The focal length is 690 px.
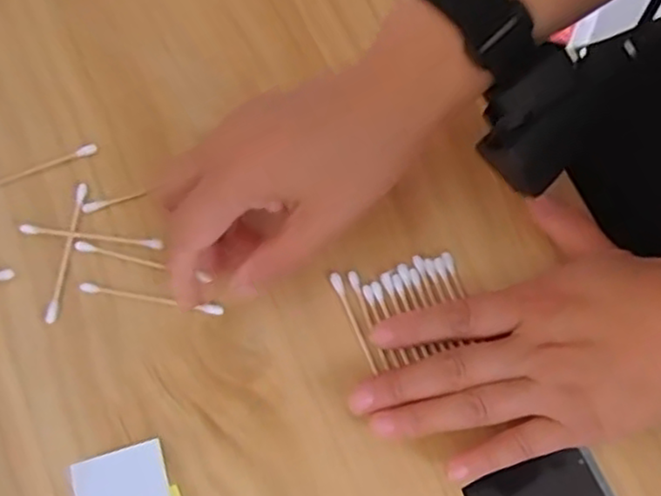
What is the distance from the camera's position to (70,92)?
15.30 inches

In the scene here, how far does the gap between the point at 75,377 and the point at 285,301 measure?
107mm

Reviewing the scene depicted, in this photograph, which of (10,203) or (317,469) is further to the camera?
(10,203)

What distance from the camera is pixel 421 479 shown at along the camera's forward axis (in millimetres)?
305

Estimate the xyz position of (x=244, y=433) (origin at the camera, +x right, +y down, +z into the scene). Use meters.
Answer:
(-0.040, 0.087, 0.322)

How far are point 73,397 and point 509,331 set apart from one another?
20.8 centimetres

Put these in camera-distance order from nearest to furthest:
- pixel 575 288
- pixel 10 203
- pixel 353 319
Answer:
pixel 575 288 → pixel 353 319 → pixel 10 203

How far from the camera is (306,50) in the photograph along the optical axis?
376 millimetres

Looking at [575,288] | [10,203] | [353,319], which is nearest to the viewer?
[575,288]

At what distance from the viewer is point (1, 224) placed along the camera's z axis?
36.5 cm

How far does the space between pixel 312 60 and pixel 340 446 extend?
20.1 cm

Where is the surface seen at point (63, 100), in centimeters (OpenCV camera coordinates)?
(-14.5, -8.0, 38.8)

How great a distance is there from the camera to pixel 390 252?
342mm

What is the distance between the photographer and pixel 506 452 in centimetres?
29.4

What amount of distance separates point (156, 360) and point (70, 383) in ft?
0.139

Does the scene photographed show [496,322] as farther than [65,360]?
No

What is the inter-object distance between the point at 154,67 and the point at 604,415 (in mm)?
295

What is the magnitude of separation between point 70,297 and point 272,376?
0.110 metres

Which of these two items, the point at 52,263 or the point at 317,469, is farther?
the point at 52,263

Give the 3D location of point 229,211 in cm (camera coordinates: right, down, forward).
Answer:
(-4.1, -1.5, 28.8)

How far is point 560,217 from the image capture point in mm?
318

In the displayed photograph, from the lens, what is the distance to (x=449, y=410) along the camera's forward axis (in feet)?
0.981

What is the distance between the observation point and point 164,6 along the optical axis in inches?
15.72
